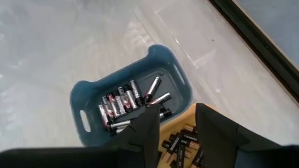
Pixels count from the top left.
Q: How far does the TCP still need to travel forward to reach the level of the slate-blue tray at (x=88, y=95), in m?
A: 0.149 meters
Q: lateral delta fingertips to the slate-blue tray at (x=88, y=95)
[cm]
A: 12.5 centimeters to the left
